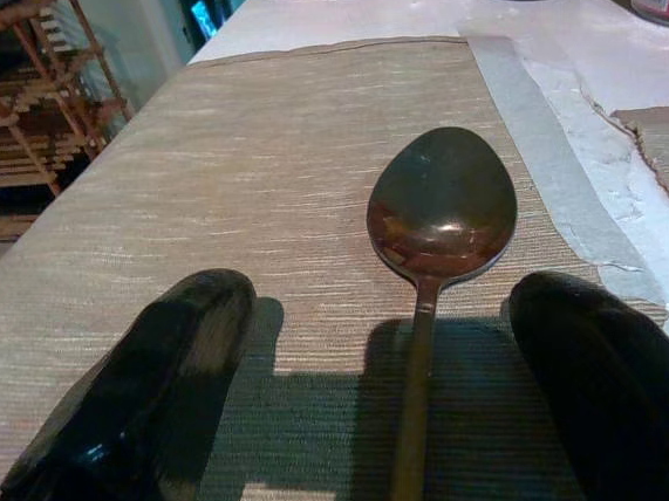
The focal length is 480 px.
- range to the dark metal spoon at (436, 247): 0.122 metres
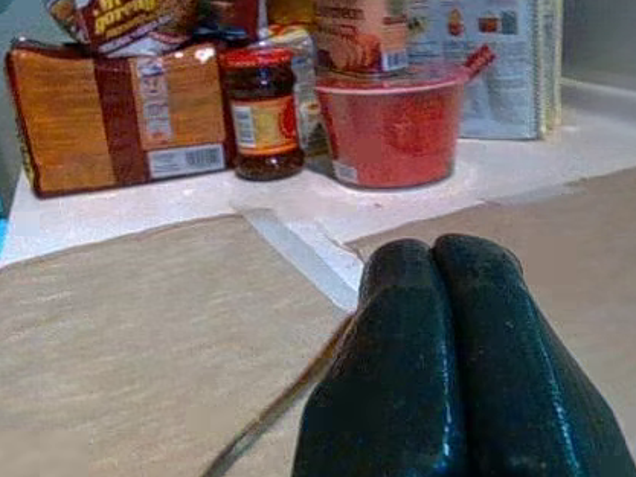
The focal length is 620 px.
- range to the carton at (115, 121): 0.518 metres
